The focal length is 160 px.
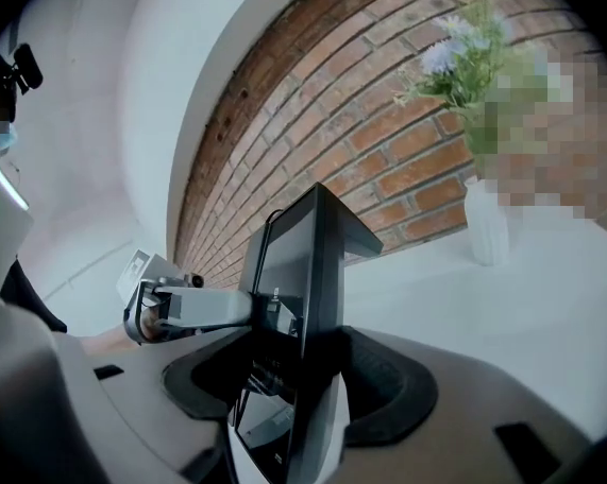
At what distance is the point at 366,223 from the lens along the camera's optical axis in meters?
0.401

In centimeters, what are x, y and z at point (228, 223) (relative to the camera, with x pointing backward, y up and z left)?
(-73.5, 9.3, 36.6)

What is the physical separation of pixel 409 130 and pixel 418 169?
0.083 metres

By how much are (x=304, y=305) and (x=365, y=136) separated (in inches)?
14.68

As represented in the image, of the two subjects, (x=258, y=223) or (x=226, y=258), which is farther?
(x=226, y=258)

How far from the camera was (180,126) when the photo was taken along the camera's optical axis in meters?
0.389

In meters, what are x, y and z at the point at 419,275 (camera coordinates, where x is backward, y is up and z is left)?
(-0.286, -0.066, -0.236)

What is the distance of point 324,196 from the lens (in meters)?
0.121

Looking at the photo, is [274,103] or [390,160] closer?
[390,160]

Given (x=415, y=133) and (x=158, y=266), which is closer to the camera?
(x=158, y=266)

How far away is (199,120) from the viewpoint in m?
0.423

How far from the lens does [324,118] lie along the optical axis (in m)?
0.332

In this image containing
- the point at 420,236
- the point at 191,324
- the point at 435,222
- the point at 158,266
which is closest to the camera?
the point at 191,324

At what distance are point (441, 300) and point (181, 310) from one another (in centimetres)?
35.8

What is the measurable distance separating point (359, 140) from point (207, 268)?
1.355 m

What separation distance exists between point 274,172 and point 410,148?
36.8 cm

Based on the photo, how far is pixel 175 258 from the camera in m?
1.839

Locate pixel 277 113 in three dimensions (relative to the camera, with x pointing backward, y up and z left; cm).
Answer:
(-37.7, 35.8, 6.6)

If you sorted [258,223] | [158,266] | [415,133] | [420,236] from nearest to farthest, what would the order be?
1. [158,266]
2. [415,133]
3. [420,236]
4. [258,223]

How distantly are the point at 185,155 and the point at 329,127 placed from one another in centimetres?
58.8

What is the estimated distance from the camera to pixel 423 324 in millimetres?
218

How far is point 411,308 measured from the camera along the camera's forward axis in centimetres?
25.2

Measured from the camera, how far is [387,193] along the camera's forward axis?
0.342 metres
